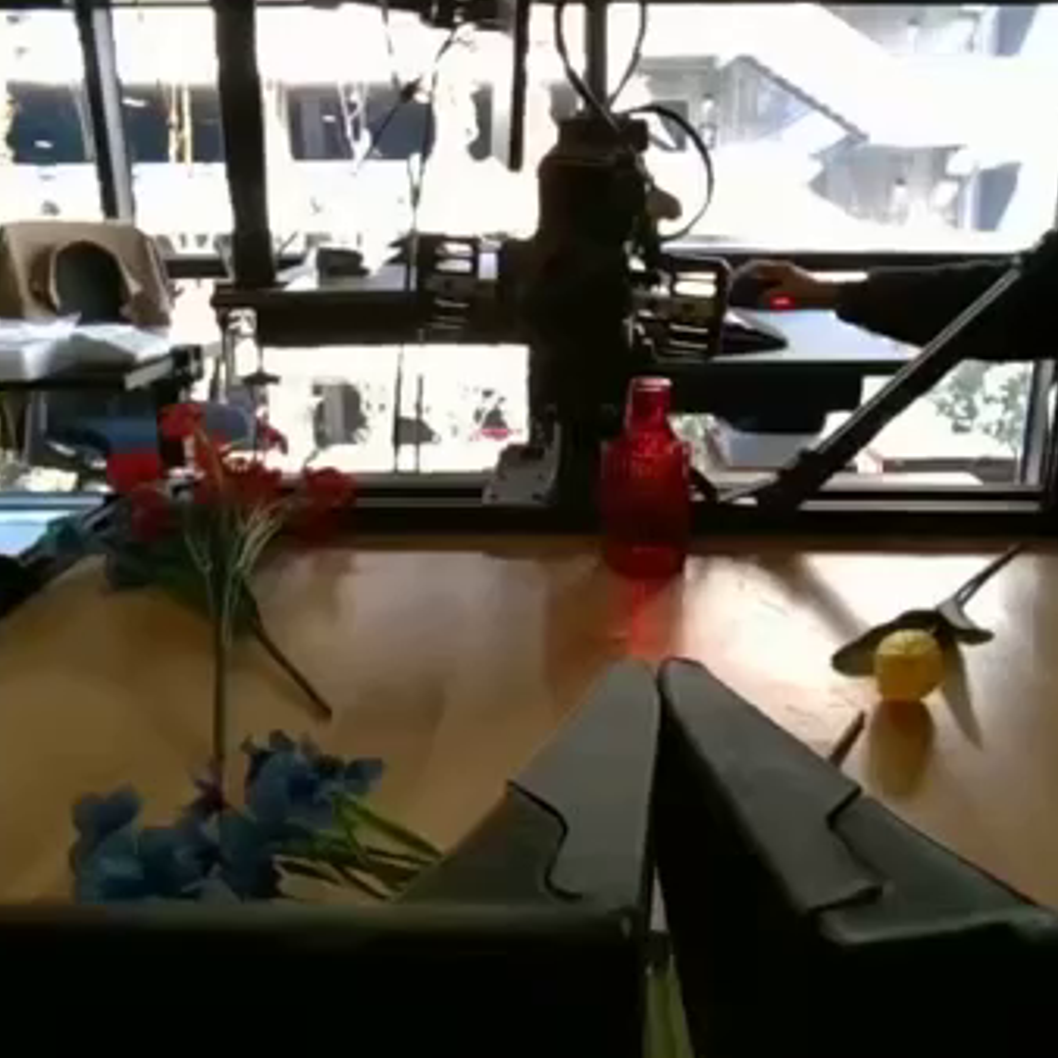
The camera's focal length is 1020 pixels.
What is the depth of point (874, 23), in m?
3.180
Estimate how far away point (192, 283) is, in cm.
319.3
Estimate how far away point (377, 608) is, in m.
0.625
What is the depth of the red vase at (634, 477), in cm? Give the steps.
Physical span ≈ 5.7 cm
Opposite edges: (602, 477), (687, 477)
Span in the image = 687 − 602 = 85 px
Depth = focal length × physical span / span in the image = 1020 × 5.7 / 85 = 68.4 cm
